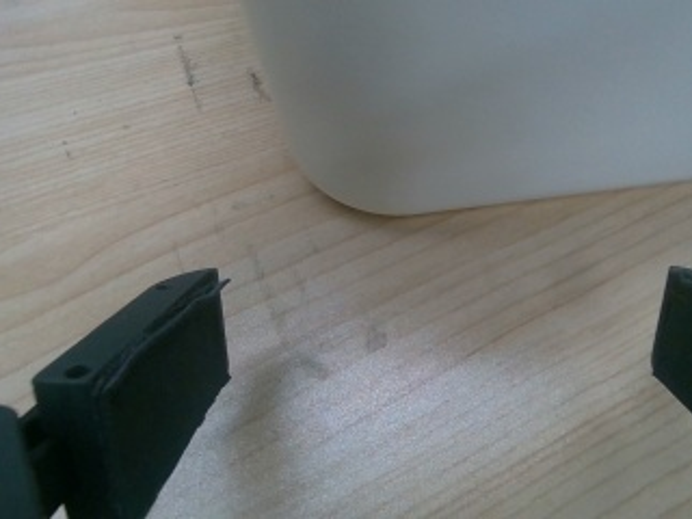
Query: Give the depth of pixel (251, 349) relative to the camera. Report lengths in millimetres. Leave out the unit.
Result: 118
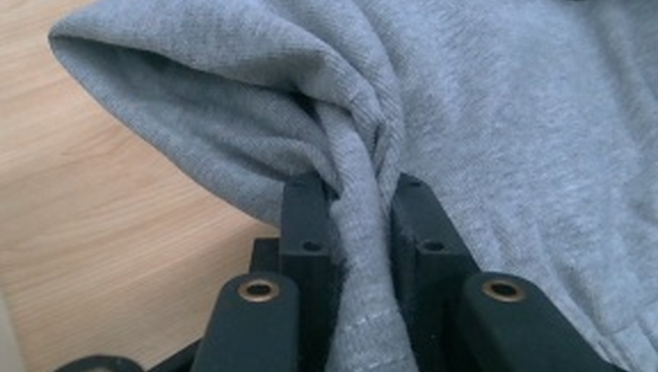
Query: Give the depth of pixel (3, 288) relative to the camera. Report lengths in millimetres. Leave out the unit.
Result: 220
